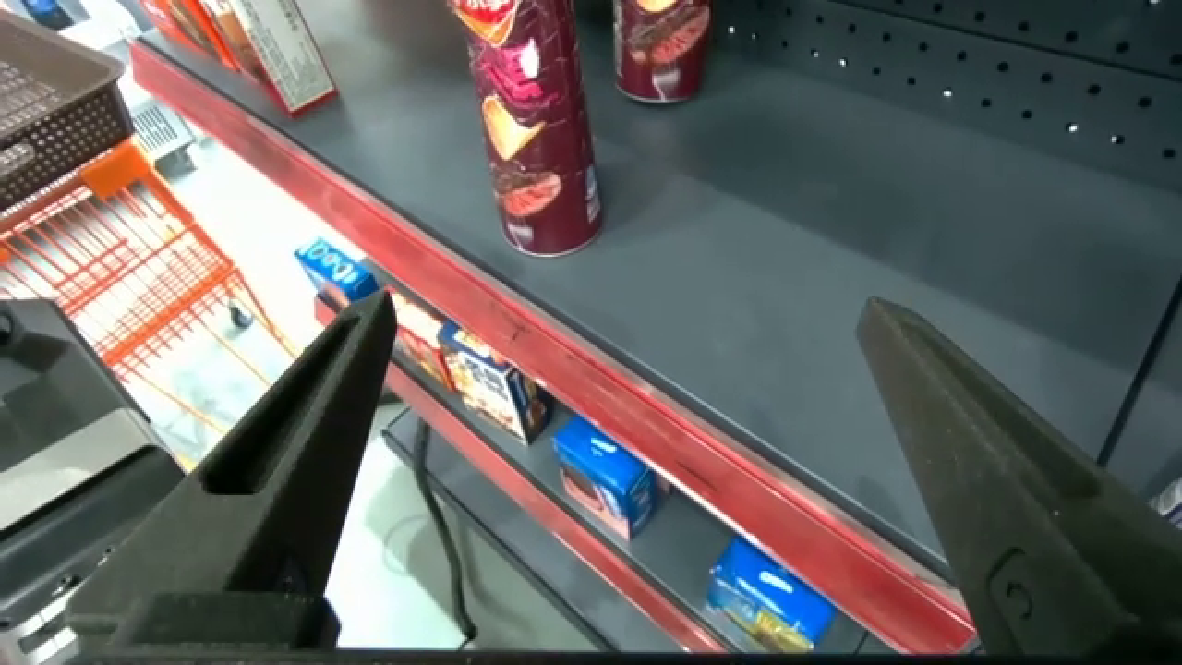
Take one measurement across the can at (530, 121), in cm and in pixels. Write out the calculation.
True size ≈ 5.4 cm
Edge pixels: (484, 132), (584, 109)
Size in the image = √((584 − 484)² + (132 − 109)²) = 103 px
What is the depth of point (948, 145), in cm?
40.3
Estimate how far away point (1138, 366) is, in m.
0.30
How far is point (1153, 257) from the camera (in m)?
0.33
